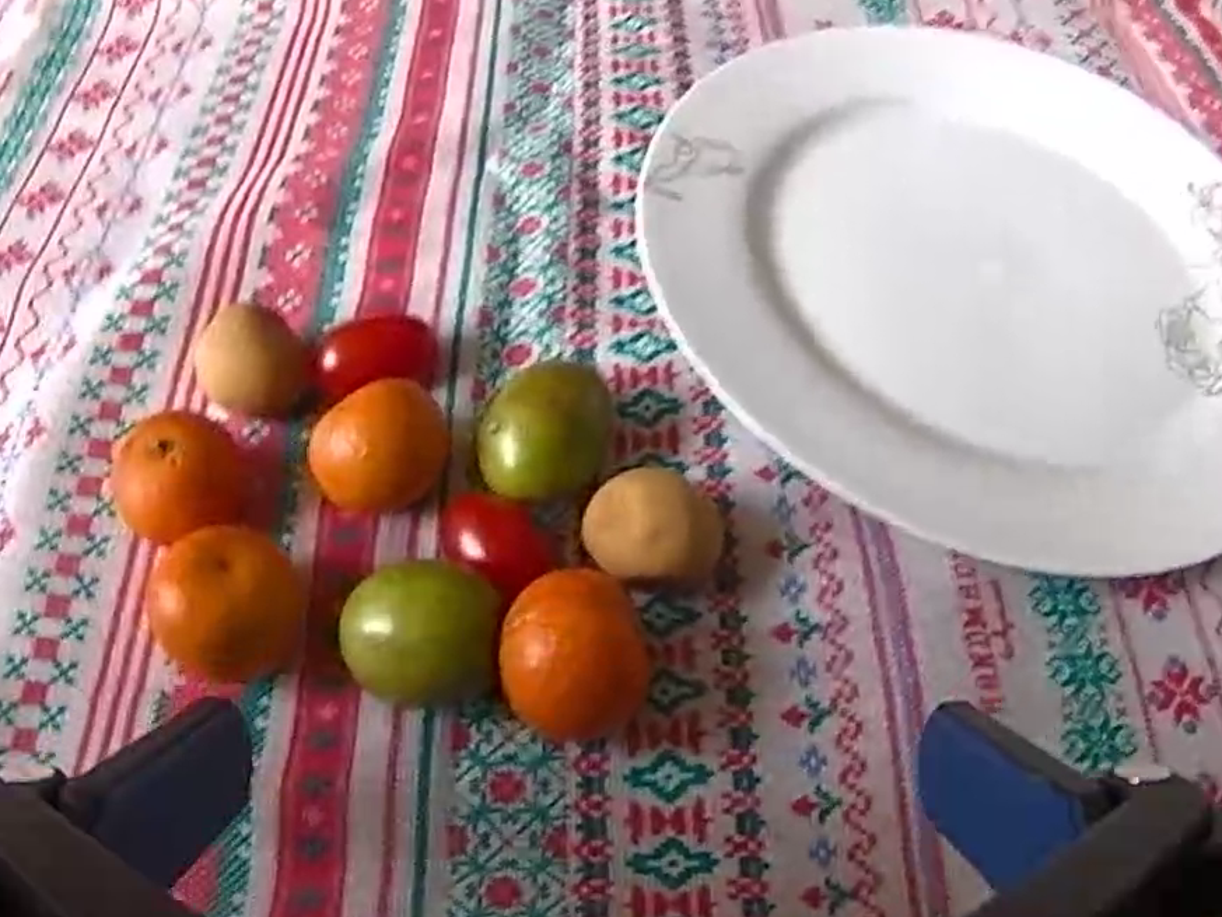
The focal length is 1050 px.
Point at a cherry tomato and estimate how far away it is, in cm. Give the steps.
Position in the image: (377, 347)
Edge pixels: (315, 367), (437, 343)
Size in pixels = sqrt((437 - 315)^2 + (367 - 343)^2) = 124 px
True size ≈ 3.0 cm
Distance from the camera = focal length * true size / size in pixels = 1050 * 3.0 / 124 = 25.4 cm
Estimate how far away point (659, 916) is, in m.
0.180
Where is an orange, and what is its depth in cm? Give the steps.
Position in the image: (571, 644)
Edge pixels: (574, 570), (574, 739)
Size in pixels = 739 - 570 = 169 px
True size ≈ 3.2 cm
Distance from the camera = focal length * true size / size in pixels = 1050 * 3.2 / 169 = 19.9 cm
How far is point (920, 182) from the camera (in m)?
0.290
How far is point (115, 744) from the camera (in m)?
0.200
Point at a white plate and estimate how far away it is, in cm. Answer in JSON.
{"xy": [984, 290], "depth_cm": 26.7}
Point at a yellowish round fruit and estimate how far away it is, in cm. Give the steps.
Position in the image: (650, 529)
Edge pixels: (583, 522), (724, 527)
Size in pixels = sqrt((724 - 583)^2 + (527 - 522)^2) = 141 px
True size ≈ 2.9 cm
Distance from the camera = focal length * true size / size in pixels = 1050 * 2.9 / 141 = 21.6 cm
